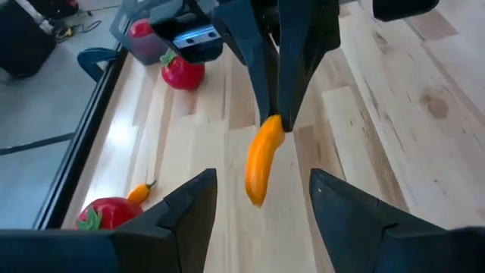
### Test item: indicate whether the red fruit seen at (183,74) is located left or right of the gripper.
Left, that's it.

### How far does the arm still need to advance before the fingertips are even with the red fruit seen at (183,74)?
About 0.274m.

